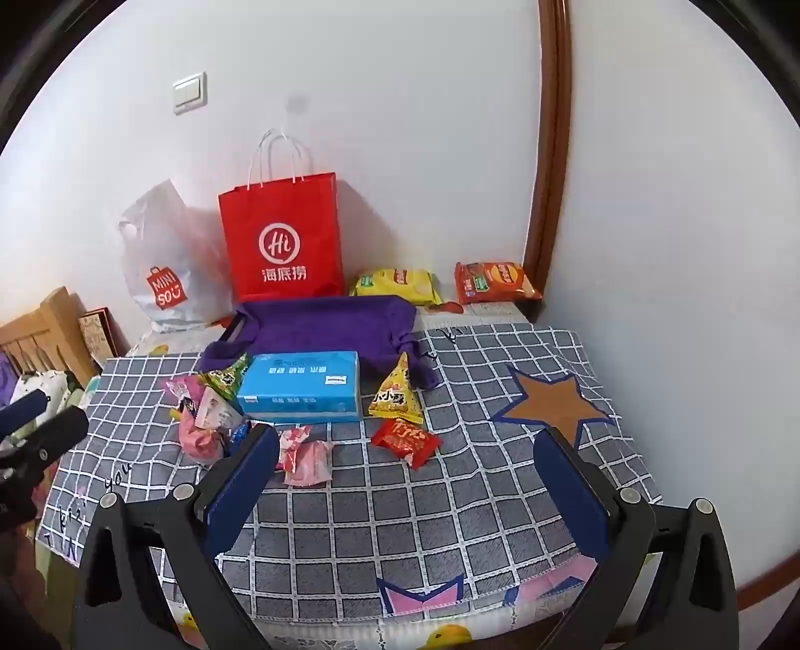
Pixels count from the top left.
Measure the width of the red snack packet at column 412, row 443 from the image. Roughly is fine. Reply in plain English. The red snack packet at column 412, row 443 is roughly 4 cm across.
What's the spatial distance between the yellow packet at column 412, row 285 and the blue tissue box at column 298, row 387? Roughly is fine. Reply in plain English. distance from the yellow packet at column 412, row 285 to the blue tissue box at column 298, row 387 is roughly 37 cm
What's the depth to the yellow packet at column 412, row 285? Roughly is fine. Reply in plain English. The distance between the camera and the yellow packet at column 412, row 285 comes out to 65 cm.
